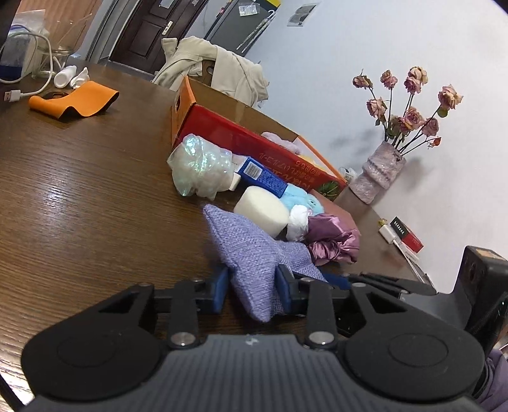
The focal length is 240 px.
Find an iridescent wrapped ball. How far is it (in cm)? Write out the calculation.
Location: (199, 169)
Edge pixels: (197, 196), (205, 139)
Span in the image = √((205 - 197)² + (196 - 139)²) = 58 px
Actual span ≈ 5.6 cm
Depth = focal length × actual span / span in the image = 240 × 5.6 / 58 = 23.2 cm
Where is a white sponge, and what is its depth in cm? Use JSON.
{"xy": [261, 210], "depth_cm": 24.0}
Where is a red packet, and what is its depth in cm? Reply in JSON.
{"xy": [407, 236], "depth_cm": 61.8}
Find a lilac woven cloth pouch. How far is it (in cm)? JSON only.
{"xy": [248, 250], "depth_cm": 15.3}
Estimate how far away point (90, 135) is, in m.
0.21
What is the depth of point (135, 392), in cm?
3.5
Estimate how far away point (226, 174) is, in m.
0.23
